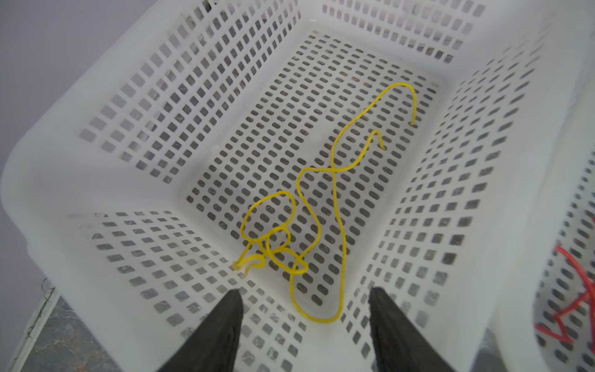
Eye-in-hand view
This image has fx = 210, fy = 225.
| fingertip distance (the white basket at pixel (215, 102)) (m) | 0.210 |
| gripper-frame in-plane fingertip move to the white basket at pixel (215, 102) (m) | left: 0.090; up: 0.059 |
